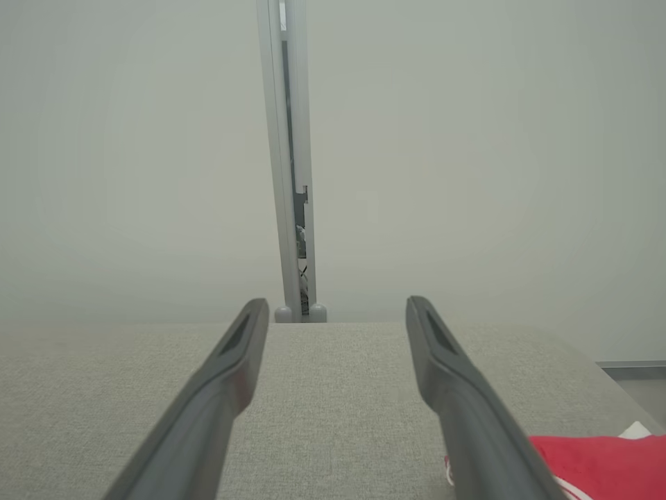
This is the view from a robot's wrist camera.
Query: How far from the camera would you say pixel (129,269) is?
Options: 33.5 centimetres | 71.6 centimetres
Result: 71.6 centimetres
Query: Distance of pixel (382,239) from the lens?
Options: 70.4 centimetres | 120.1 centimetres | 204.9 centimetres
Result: 70.4 centimetres
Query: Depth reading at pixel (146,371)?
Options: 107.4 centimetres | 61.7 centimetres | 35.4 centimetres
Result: 35.4 centimetres
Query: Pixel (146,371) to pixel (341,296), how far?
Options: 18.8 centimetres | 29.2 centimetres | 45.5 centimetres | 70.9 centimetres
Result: 45.5 centimetres
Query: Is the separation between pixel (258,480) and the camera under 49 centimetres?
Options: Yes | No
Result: Yes
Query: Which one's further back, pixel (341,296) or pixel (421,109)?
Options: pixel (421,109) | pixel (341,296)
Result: pixel (341,296)
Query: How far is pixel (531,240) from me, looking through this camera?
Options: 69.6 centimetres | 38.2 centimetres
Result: 69.6 centimetres
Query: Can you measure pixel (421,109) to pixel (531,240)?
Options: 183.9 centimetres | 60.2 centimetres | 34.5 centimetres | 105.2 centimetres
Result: 34.5 centimetres
